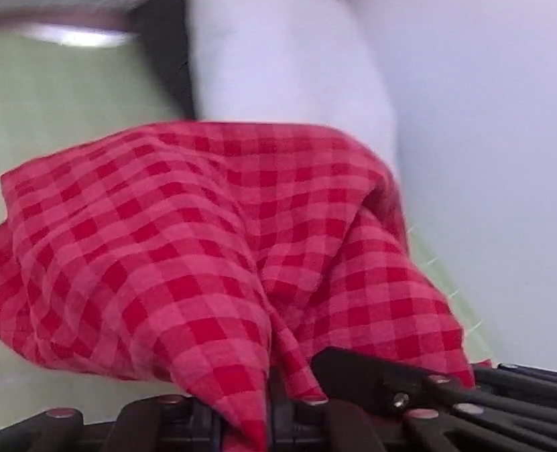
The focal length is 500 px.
1. Which one's further back, the surface at (408, 161) or the surface at (478, 437)?
the surface at (408, 161)
2. How do the surface at (155, 114) and the surface at (38, 395) compare, which is closer to the camera?
the surface at (38, 395)
3. Now determine: the surface at (388, 394) or the surface at (554, 53), which is farther from the camera?
the surface at (554, 53)
